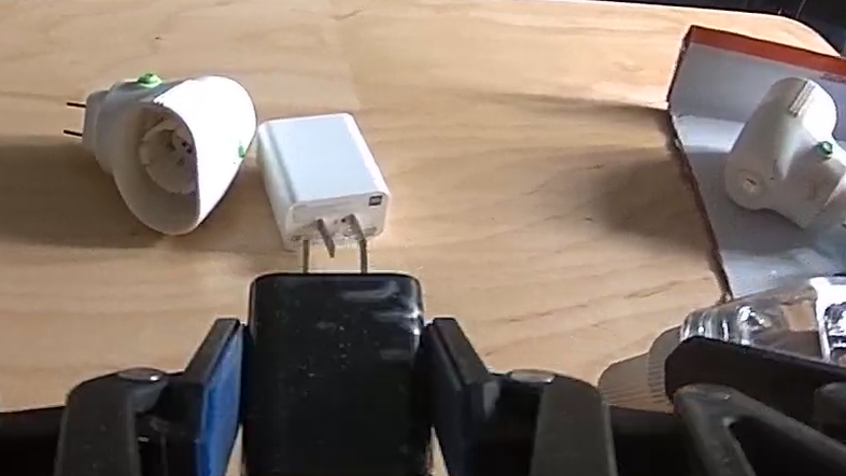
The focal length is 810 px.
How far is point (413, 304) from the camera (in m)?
0.148
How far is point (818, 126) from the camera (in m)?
0.318
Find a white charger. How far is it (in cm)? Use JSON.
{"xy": [325, 182], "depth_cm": 29.7}
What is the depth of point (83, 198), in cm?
31.6
